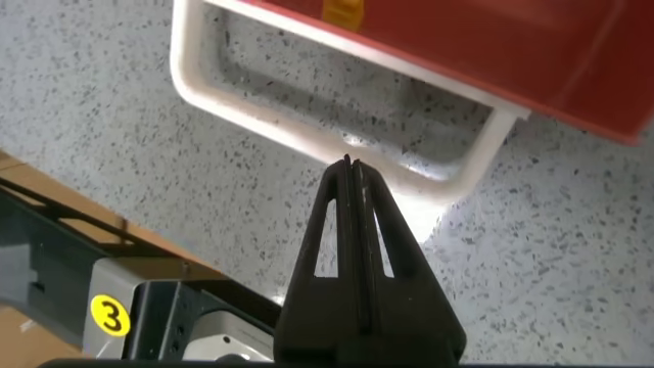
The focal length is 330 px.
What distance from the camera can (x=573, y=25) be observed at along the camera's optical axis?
13.1 cm

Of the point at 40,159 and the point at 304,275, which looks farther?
the point at 40,159

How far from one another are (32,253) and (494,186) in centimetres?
44.3

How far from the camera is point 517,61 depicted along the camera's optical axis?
0.460 feet

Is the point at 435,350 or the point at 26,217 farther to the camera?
the point at 26,217

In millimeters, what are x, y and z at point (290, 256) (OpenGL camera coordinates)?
(-22, -45, -217)

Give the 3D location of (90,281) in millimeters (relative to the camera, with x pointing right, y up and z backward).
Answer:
(-241, -97, -338)

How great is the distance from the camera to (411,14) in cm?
14.8

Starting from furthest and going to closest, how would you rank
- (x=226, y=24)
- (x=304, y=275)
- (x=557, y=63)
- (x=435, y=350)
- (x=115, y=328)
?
1. (x=115, y=328)
2. (x=226, y=24)
3. (x=557, y=63)
4. (x=304, y=275)
5. (x=435, y=350)

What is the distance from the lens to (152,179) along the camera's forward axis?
233 mm

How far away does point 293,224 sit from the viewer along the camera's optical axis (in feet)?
0.682

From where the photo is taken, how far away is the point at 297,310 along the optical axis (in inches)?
2.95

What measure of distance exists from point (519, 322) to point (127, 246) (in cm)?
35.8

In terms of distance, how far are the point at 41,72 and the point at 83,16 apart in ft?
0.203

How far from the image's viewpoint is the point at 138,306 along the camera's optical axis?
32.8cm

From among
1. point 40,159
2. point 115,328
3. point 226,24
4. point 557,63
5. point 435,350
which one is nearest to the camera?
point 435,350

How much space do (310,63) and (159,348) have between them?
0.349 m

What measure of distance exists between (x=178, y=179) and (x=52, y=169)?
12.7 cm

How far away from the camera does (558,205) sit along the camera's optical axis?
0.511 feet

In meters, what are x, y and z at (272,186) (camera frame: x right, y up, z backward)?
(-0.032, 0.001, -0.204)

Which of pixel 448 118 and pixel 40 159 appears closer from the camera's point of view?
pixel 448 118

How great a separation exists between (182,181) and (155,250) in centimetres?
17.4

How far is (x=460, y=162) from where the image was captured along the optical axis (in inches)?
6.42
